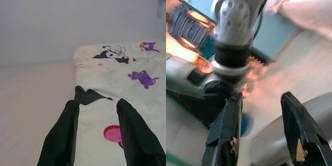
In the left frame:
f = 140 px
Prompt: Who's closer to the camera, point (93,143) or point (123,8)?
Response: point (93,143)

Prompt: Nearer to camera: point (106,139), or the grey wall at (62,27)?
Response: point (106,139)

Prompt: What's farther from the viewpoint: point (163,109) or point (128,11)?
Response: point (128,11)

Prompt: Compare the depth of point (79,36) and point (161,106). Which is farther?
Response: point (79,36)

Prompt: What's the straight distance from point (79,36) over to the grey wall at (62,27)?
Response: ~112mm

